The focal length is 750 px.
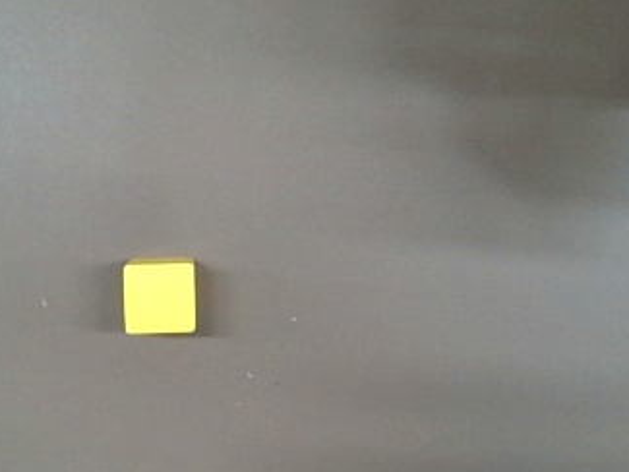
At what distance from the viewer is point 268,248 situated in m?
0.573

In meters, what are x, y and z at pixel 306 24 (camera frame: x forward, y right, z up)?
(0.566, -0.008, 0.154)

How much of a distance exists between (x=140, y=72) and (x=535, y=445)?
0.423m

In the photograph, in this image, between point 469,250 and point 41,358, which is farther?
point 469,250

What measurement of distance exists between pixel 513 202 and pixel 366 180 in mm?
114

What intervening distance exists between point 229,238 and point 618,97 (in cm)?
31.0

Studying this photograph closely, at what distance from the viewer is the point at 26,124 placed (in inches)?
21.27

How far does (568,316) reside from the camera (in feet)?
2.002

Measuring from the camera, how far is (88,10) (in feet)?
1.778

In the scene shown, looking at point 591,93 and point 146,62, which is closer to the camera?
point 146,62

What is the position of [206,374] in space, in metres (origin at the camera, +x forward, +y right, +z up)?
(0.572, -0.084, -0.108)

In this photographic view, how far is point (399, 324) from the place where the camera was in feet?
1.940

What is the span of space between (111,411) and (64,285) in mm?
105

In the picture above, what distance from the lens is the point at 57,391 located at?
1.822ft

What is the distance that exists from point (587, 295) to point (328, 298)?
0.662ft

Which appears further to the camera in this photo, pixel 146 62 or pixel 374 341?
pixel 374 341

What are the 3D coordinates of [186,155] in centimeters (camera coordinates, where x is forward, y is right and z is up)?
(56.0, -9.6, 6.0)

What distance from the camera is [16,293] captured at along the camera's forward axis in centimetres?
54.7

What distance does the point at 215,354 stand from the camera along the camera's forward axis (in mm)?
572

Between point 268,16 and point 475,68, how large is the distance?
0.519ft

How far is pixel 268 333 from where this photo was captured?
57.7cm
